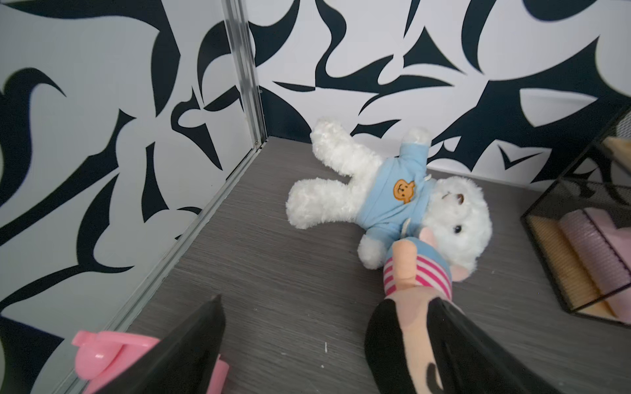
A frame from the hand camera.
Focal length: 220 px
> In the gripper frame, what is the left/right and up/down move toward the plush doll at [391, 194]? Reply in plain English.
Go 9.9 centimetres right and 5.9 centimetres down.
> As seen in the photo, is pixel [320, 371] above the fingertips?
No.
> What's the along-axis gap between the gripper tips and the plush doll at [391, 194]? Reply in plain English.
Approximately 21.3 centimetres.
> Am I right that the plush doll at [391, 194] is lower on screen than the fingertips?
No.
